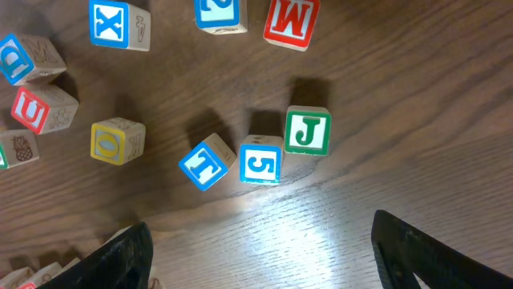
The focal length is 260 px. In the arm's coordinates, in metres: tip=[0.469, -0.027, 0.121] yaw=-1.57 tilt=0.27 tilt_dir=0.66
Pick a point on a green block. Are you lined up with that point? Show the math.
Green block: at (309, 119)
Going straight down, the gripper lands at: (276, 163)
Gap right in the image ≈ 0.021 m
Gap up in the image ≈ 0.033 m
Image right, in the arm's axes = (cos(yaw), sin(yaw)) = (cos(-1.57), sin(-1.57)) = (0.001, -1.000)
Image up, in the arm's axes = (-sin(yaw), cos(yaw)) = (1.000, 0.001)
Move = gap right × image right + gap up × image up = 0.021 × (0.001, -1.000) + 0.033 × (1.000, 0.001) = (0.033, -0.021) m
Goal = tip + move = (0.469, -0.027) + (0.033, -0.021) = (0.502, -0.048) m
Length of the move = √(0.033² + (-0.021)²) = 0.039 m
Lined up (within 0.02 m)? 0.039 ≥ 0.02, so no
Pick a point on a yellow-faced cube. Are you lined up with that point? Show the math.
Yellow-faced cube: at (118, 133)
Going straight down, the gripper lands at: (276, 163)
Gap right in the image ≈ -0.125 m
Gap up in the image ≈ 0.017 m
Image right, in the arm's axes = (cos(yaw), sin(yaw)) = (cos(-1.57), sin(-1.57)) = (0.001, -1.000)
Image up, in the arm's axes = (-sin(yaw), cos(yaw)) = (1.000, 0.001)
Move = gap right × image right + gap up × image up = -0.125 × (0.001, -1.000) + 0.017 × (1.000, 0.001) = (0.017, 0.125) m
Goal = tip + move = (0.469, -0.027) + (0.017, 0.125) = (0.486, 0.098) m
Length of the move = √(0.017² + 0.125²) = 0.126 m
Lined up (within 0.02 m)? 0.126 ≥ 0.02, so no
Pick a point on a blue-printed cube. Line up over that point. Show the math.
Blue-printed cube: at (120, 21)
Going straight down, the gripper lands at: (276, 163)
Gap right in the image ≈ -0.111 m
Gap up in the image ≈ 0.098 m
Image right, in the arm's axes = (cos(yaw), sin(yaw)) = (cos(-1.57), sin(-1.57)) = (0.001, -1.000)
Image up, in the arm's axes = (-sin(yaw), cos(yaw)) = (1.000, 0.001)
Move = gap right × image right + gap up × image up = -0.111 × (0.001, -1.000) + 0.098 × (1.000, 0.001) = (0.098, 0.111) m
Goal = tip + move = (0.469, -0.027) + (0.098, 0.111) = (0.567, 0.084) m
Length of the move = √(0.098² + 0.111²) = 0.148 m
Lined up before the move (within 0.02 m)? 0.148 ≥ 0.02, so no
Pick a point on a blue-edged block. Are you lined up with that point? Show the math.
Blue-edged block: at (17, 67)
Going straight down, the gripper lands at: (276, 163)
Gap right in the image ≈ -0.207 m
Gap up in the image ≈ 0.068 m
Image right, in the arm's axes = (cos(yaw), sin(yaw)) = (cos(-1.57), sin(-1.57)) = (0.001, -1.000)
Image up, in the arm's axes = (-sin(yaw), cos(yaw)) = (1.000, 0.001)
Move = gap right × image right + gap up × image up = -0.207 × (0.001, -1.000) + 0.068 × (1.000, 0.001) = (0.068, 0.207) m
Goal = tip + move = (0.469, -0.027) + (0.068, 0.207) = (0.537, 0.180) m
Length of the move = √(0.068² + 0.207²) = 0.218 m
Lined up (within 0.02 m)? 0.218 ≥ 0.02, so no
